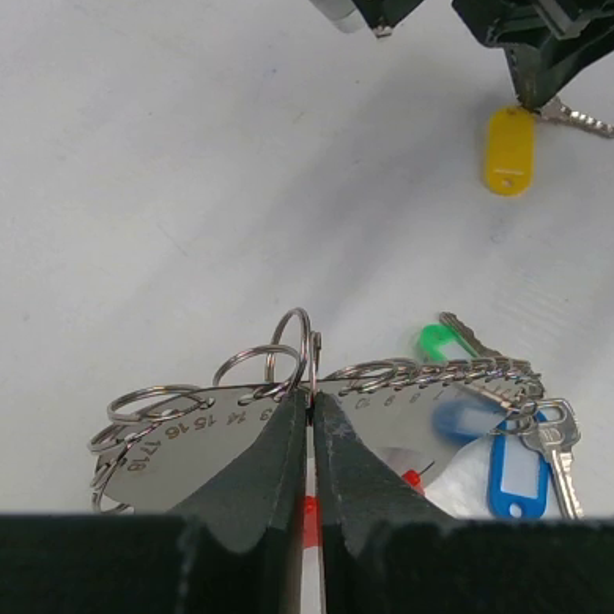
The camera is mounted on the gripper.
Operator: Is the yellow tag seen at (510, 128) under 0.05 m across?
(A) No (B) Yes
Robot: B
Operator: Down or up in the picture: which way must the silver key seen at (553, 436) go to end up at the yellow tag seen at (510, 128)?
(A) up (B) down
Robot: A
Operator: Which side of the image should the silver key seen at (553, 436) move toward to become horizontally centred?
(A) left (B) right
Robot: A
